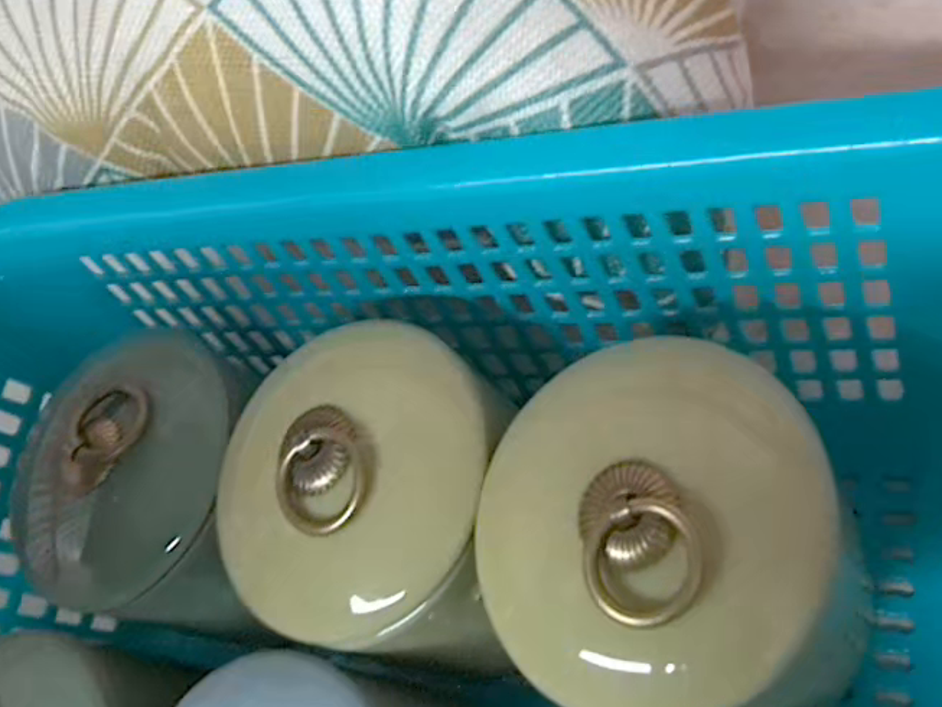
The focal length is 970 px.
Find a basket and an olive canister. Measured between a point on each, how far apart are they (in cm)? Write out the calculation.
Basket: at (932, 246), depth ~ 21.6 cm
Olive canister: at (672, 570), depth ~ 19.5 cm
Offset in the image plane ~ 8.8 cm
Depth offset = 21.6 - 19.5 = 2.1 cm
Total distance = sqrt(offset in the image plane**2 + depth offset**2) = sqrt(8.8**2 + 2.1**2) = 9.0 cm
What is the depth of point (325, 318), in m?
0.309
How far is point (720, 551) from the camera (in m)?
0.193
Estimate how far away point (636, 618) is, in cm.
19.2
